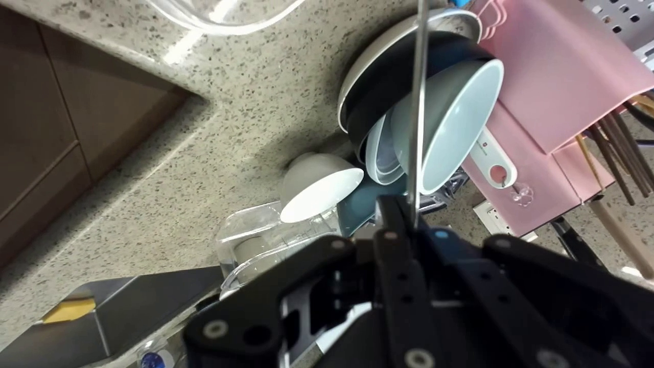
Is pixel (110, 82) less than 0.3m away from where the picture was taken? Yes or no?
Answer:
No
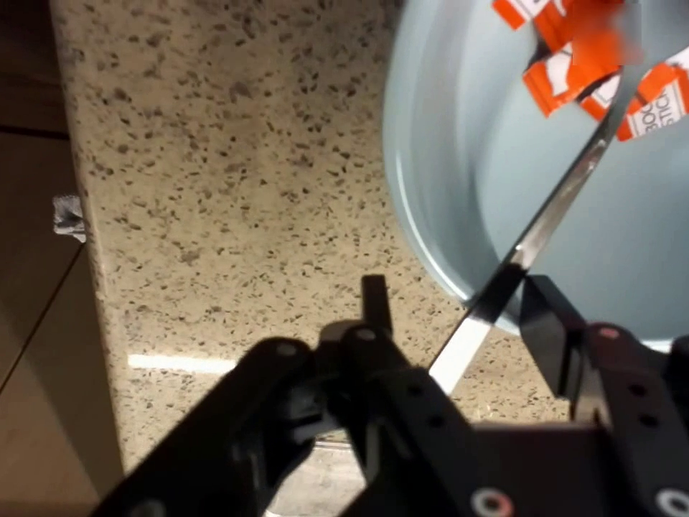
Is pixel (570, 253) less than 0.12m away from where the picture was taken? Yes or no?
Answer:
No
